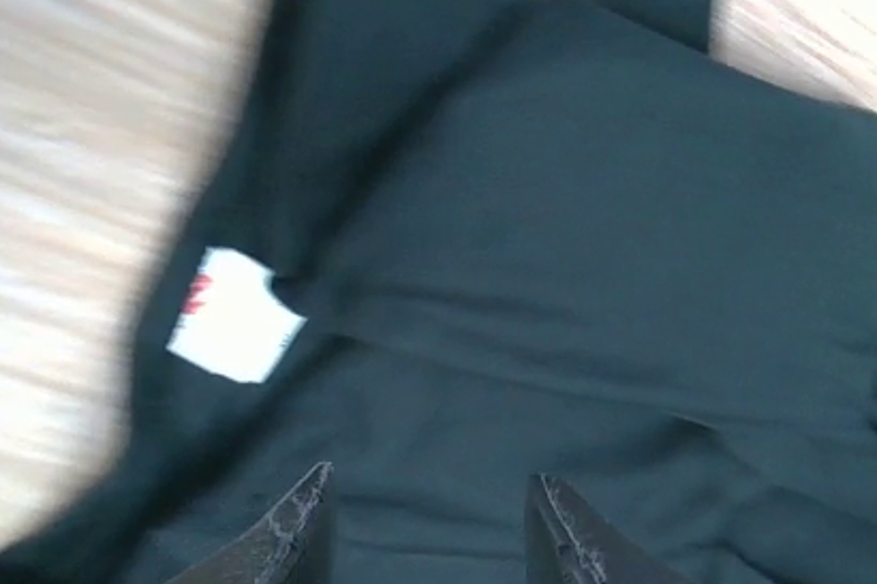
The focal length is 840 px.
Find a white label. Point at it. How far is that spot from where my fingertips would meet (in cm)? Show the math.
Where the fingertips would meet: at (436, 482), depth ~ 14.9 cm
White label: at (236, 330), depth ~ 22.2 cm
Ahead = object depth - fingertip depth = 22.2 - 14.9 = 7.3 cm
Right of the fingertips ~ -5.5 cm
Down from the fingertips ~ -3.1 cm
Straight-line distance = sqrt(ahead**2 + right**2 + down**2) = sqrt(7.3**2 + (-5.5)**2 + (-3.1)**2) = 9.7 cm
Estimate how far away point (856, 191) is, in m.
0.240
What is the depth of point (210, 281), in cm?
21.5
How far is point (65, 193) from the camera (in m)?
0.199
